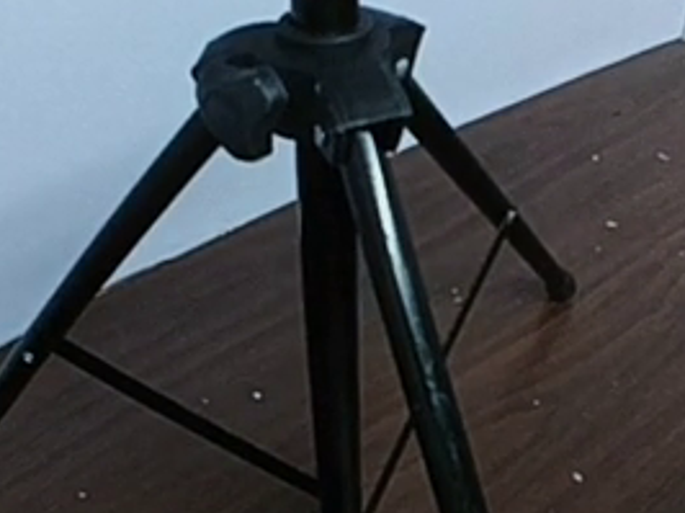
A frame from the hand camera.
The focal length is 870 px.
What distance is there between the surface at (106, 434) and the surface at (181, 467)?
approximately 0.050 metres

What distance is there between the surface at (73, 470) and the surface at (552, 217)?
approximately 0.358 metres

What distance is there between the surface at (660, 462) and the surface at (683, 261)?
approximately 0.180 metres

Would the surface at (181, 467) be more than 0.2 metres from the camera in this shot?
yep

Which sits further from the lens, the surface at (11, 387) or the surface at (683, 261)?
the surface at (683, 261)

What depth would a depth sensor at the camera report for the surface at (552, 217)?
approximately 0.594 metres

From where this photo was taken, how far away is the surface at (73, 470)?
approximately 0.436 metres

